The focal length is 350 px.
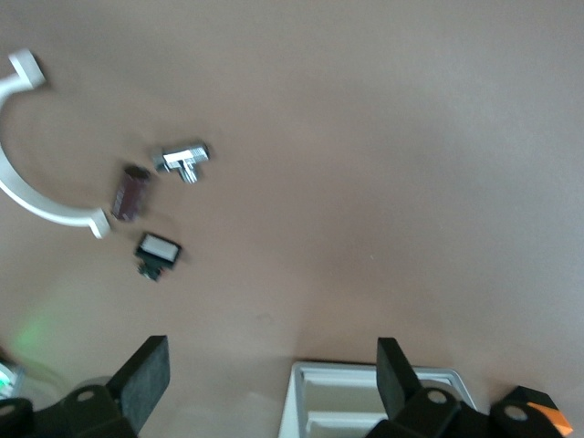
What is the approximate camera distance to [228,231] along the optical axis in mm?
446

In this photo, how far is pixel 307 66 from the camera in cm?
34.9

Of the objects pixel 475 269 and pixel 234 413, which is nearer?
pixel 475 269

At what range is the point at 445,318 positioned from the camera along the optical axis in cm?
53.8

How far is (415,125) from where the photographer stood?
382 mm

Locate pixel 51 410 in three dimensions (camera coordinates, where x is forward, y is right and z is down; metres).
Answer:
(0.105, -0.073, 0.056)

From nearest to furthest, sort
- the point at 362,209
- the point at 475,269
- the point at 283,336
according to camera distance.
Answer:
the point at 362,209 → the point at 475,269 → the point at 283,336

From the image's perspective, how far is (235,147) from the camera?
0.390 metres

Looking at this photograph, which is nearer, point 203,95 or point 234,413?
point 203,95

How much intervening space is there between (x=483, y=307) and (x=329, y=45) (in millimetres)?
431

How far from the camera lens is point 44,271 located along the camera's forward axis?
0.474m

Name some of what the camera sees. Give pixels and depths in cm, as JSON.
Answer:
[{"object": "dark stubby cylinder", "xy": [130, 192], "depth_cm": 38.8}, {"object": "chrome fitting", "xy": [183, 161], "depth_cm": 37.8}, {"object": "white curved clip", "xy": [36, 195], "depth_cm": 40.9}]

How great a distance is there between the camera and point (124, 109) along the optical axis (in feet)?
1.202

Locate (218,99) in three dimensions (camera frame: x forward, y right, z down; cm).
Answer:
(36.3, -7.9, -12.7)

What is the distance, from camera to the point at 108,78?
35.0cm

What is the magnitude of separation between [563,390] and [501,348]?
18.8 centimetres

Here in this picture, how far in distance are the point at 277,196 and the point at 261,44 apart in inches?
6.48

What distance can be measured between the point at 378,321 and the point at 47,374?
0.549 m
